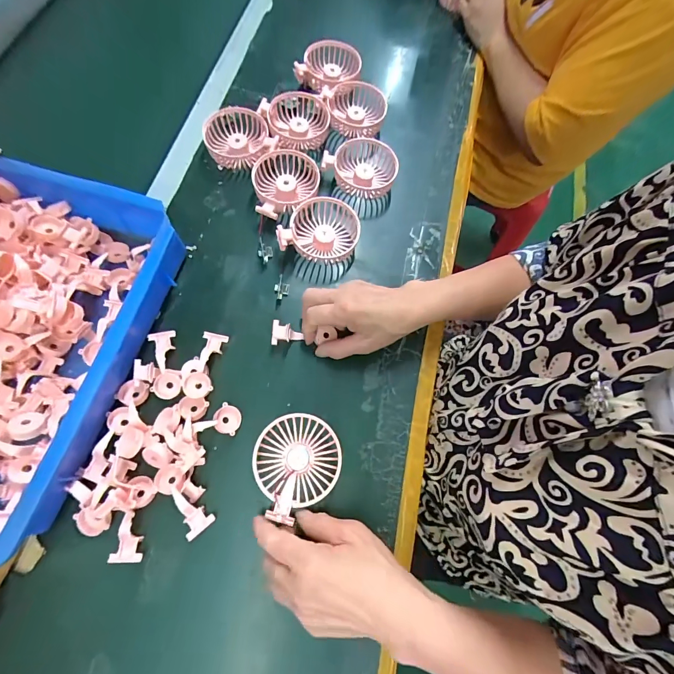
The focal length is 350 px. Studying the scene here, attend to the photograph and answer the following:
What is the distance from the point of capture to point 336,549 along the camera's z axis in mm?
287

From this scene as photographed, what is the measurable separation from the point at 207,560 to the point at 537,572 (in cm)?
30.1

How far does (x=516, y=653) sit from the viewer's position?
27.0 centimetres

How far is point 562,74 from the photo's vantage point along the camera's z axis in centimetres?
49.7

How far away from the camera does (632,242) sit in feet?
0.768

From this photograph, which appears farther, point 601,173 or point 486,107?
point 601,173

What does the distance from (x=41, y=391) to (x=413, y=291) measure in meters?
0.408

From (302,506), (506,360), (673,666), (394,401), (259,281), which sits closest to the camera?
(673,666)

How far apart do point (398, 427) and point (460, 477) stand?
0.095m

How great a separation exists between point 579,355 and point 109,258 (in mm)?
502

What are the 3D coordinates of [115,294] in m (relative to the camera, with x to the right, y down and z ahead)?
(-0.250, -0.048, 0.395)

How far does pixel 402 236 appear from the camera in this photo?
0.497 metres

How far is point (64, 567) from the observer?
13.34 inches

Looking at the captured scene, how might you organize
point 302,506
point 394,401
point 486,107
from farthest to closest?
point 486,107
point 394,401
point 302,506

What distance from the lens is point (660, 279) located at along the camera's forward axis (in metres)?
0.207

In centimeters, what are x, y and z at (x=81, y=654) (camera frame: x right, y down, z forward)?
(-23.4, 29.1, 32.1)

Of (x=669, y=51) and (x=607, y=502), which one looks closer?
(x=607, y=502)

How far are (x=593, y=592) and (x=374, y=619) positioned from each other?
0.148 meters

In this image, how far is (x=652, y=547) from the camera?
17.5 centimetres

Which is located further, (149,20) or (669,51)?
(149,20)

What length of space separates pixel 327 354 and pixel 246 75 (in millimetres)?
469

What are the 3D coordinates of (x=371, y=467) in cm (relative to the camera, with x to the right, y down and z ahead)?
(3.9, 14.6, 39.1)

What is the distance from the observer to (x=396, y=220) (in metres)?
0.505
